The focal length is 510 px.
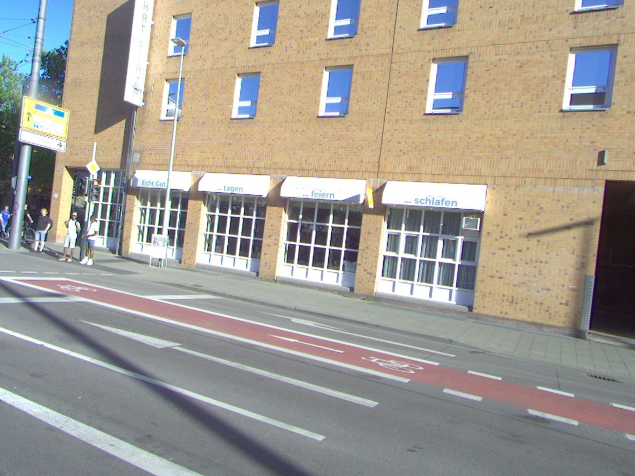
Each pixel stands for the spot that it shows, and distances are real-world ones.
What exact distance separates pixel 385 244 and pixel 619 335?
7.26 metres

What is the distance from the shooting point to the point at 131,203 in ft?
73.6

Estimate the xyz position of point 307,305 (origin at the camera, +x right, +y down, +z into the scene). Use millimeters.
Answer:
(-312, 1830, 14273)

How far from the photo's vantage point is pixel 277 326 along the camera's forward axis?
10.6m

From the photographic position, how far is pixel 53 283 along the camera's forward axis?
1172 centimetres

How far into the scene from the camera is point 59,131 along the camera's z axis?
21.0 m

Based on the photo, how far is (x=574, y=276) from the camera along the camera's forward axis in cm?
1524

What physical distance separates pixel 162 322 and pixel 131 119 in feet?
55.4

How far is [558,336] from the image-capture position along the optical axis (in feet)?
48.2

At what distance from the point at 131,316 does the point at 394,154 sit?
1130cm

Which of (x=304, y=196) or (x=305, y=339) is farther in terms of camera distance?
(x=304, y=196)

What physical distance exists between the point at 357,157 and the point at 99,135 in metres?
13.4

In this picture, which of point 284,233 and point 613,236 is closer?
point 284,233

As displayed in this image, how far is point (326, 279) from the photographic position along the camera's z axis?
60.9 ft

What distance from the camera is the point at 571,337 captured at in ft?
49.4

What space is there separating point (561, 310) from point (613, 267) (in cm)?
1399

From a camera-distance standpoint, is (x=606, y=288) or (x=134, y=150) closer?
(x=134, y=150)

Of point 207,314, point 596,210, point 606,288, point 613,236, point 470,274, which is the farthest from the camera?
point 613,236

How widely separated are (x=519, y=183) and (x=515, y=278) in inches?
107

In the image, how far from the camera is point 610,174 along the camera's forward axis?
15062 mm

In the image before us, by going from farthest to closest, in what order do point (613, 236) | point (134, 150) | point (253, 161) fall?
point (613, 236), point (134, 150), point (253, 161)

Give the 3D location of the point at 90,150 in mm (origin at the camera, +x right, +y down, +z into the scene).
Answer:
(-11178, -4182, 23954)

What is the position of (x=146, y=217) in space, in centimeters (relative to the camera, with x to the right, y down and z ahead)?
(-801, -94, 2293)
